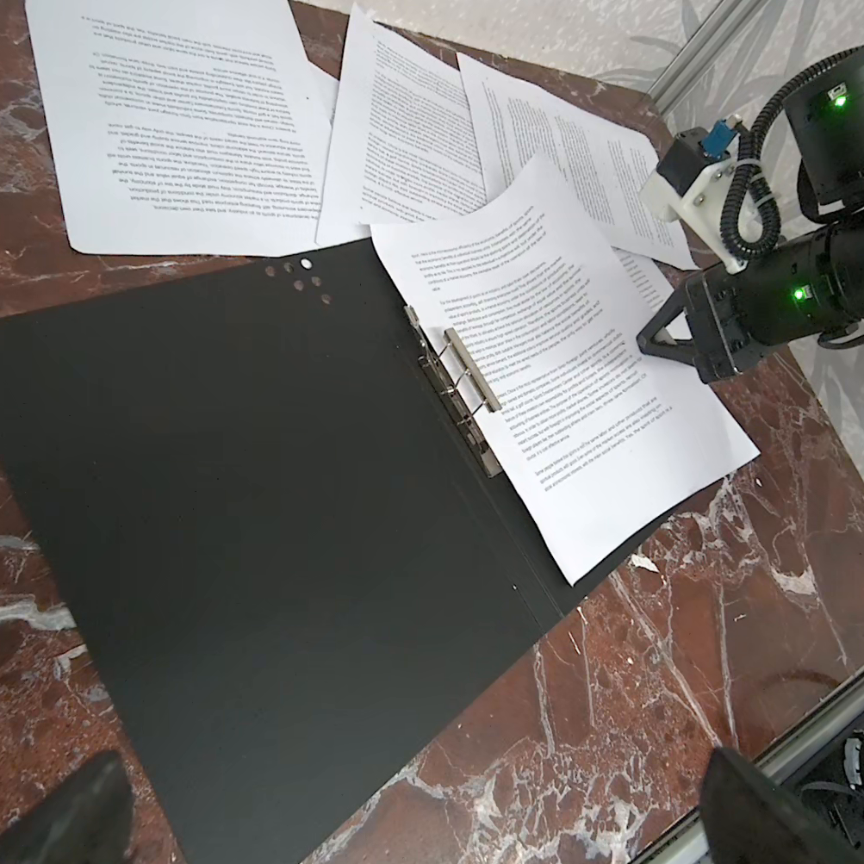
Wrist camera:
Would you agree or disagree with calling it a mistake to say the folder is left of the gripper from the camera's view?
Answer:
disagree
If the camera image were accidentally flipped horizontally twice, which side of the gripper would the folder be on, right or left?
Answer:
left
